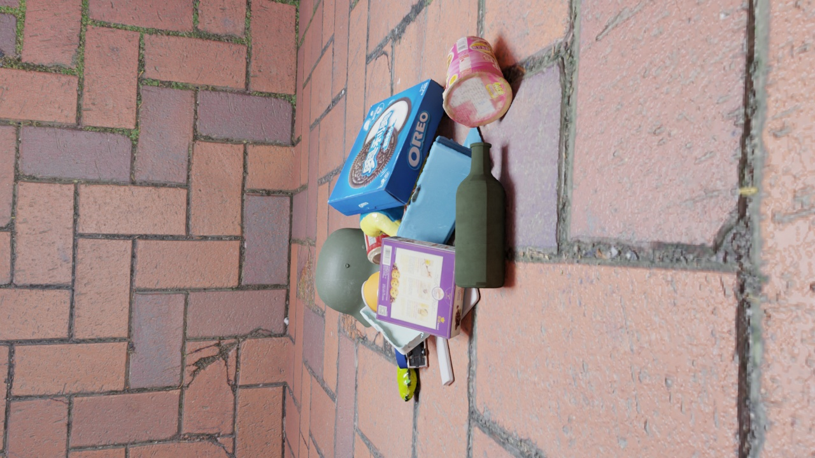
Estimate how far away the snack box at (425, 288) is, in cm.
96.2
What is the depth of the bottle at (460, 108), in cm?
94.2
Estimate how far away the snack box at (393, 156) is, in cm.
107.7
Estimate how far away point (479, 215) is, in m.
0.80
